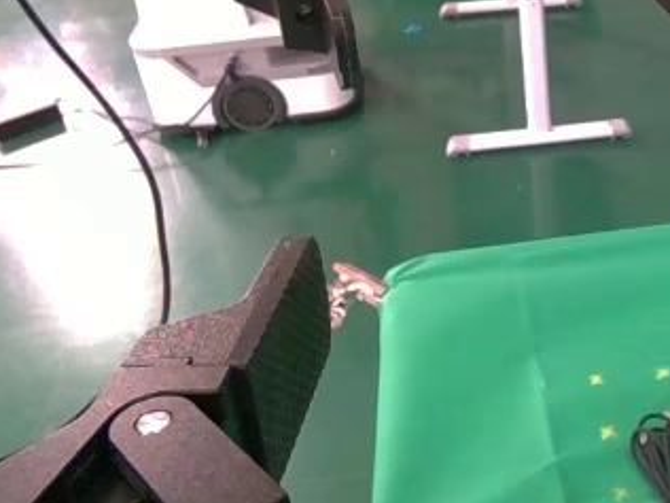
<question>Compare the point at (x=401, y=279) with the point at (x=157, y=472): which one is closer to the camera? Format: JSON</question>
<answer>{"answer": "point at (x=157, y=472)"}</answer>
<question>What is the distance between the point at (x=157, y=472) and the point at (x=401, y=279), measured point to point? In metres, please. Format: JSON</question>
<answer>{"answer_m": 0.835}</answer>
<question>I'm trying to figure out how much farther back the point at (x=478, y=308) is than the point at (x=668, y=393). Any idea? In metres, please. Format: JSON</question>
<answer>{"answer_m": 0.134}</answer>
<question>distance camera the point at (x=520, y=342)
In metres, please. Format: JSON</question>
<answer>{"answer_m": 0.828}</answer>
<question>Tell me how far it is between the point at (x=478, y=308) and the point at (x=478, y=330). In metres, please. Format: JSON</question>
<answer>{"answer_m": 0.029}</answer>
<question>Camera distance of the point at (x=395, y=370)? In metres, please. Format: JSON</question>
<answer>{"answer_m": 0.830}</answer>
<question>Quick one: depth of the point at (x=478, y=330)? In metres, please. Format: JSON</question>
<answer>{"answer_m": 0.853}</answer>
